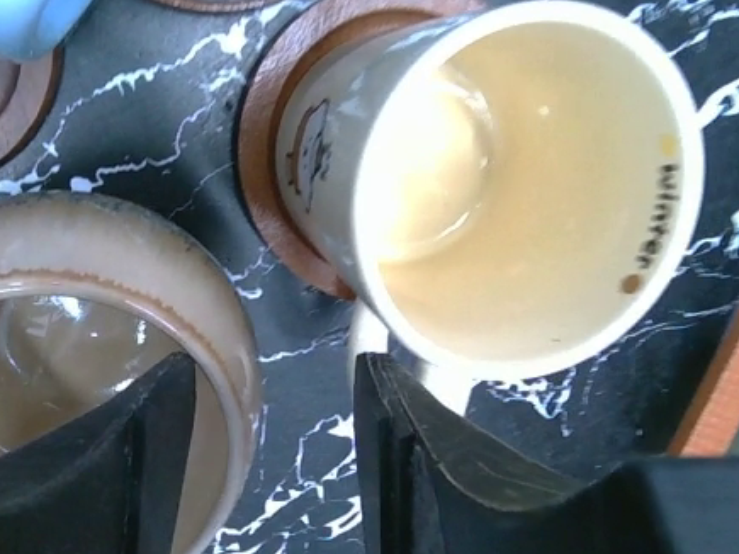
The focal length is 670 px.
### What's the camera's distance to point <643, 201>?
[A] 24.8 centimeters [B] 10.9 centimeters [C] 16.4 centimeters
[C]

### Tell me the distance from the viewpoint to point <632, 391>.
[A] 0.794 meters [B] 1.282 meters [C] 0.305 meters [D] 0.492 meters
[C]

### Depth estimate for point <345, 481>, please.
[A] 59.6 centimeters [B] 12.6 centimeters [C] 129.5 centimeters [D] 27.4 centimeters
[D]

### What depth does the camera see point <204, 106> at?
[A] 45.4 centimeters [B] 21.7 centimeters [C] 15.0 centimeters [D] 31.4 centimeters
[B]

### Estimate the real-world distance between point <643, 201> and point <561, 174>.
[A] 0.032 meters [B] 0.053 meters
[A]

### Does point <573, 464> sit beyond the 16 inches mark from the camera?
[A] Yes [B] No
[B]

